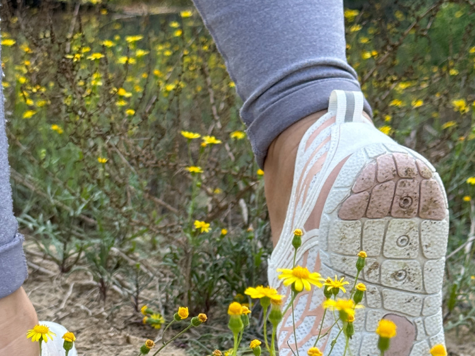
**In the real world, how long is the copper-toned shoe detail near (394,190)? Use millimetres. Digits only.**
65

**depth of the white sneaker near (394,277)
Use millimetres. Digits only.**
825

**Tell me how far into the scene the copper-toned shoe detail near (394,190) sits, measured from the camera. Use millimetres. Digits only.**
805

